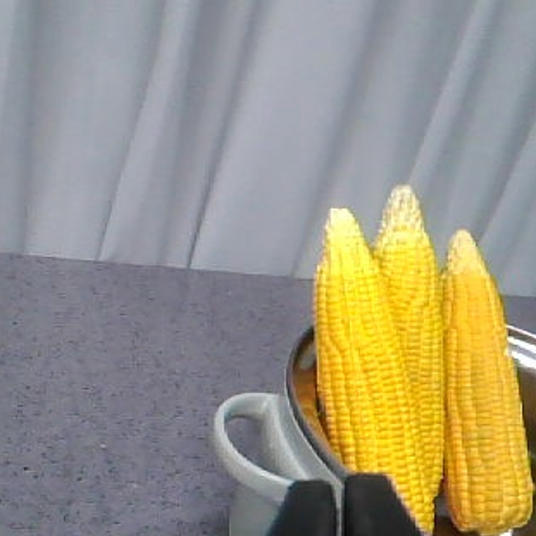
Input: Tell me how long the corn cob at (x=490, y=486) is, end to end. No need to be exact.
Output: 155 millimeters
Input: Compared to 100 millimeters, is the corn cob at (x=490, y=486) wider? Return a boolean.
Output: False
